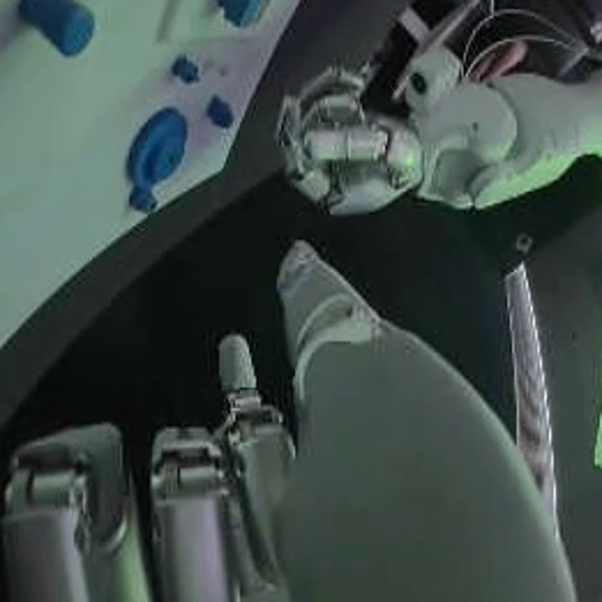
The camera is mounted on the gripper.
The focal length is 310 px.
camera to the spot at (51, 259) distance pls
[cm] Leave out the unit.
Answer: 20.6
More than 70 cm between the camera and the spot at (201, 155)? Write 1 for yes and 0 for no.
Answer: 0
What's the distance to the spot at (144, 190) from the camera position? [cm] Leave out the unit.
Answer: 26.8
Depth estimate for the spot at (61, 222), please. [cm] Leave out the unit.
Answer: 19.6
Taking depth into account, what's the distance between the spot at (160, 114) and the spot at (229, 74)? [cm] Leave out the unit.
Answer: 8.5
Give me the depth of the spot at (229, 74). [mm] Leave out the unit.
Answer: 283
